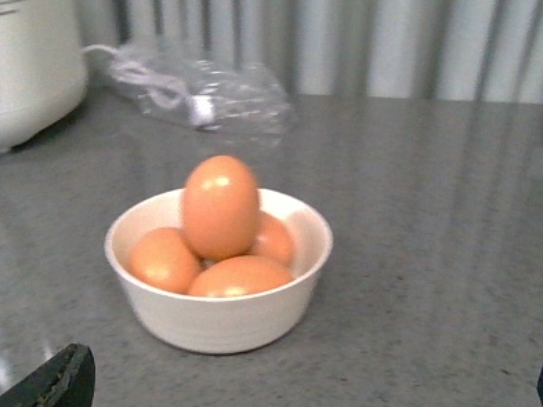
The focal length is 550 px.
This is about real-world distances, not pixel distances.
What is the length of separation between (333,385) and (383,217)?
18.6 cm

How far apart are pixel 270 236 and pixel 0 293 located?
6.47 inches

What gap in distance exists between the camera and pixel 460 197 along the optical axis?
0.455 m

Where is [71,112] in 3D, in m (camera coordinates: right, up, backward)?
(-0.226, 0.103, -0.624)

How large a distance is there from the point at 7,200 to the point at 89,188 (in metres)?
0.063

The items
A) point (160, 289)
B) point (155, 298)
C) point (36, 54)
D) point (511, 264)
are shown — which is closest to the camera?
point (155, 298)

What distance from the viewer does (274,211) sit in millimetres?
339

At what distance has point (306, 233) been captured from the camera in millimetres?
322

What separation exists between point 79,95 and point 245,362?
41.1cm

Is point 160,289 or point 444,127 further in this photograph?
point 444,127

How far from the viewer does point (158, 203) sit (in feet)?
1.078

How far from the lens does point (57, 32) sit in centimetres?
52.2

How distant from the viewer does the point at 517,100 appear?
2.355 feet

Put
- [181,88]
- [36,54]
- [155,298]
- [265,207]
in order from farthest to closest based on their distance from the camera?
[181,88] → [36,54] → [265,207] → [155,298]

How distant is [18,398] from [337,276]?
0.912ft

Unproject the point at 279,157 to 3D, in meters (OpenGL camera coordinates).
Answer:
(0.008, 0.042, -0.525)

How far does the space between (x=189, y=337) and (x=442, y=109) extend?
513 millimetres

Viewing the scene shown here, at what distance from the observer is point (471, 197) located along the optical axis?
45.5 centimetres

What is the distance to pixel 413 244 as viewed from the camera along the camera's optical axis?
1.257 ft

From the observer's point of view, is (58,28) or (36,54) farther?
(58,28)

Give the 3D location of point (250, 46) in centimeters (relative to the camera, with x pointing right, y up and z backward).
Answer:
(-2.6, 19.5, -69.6)

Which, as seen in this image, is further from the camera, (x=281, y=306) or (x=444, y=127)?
(x=444, y=127)

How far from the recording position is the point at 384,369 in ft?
0.892
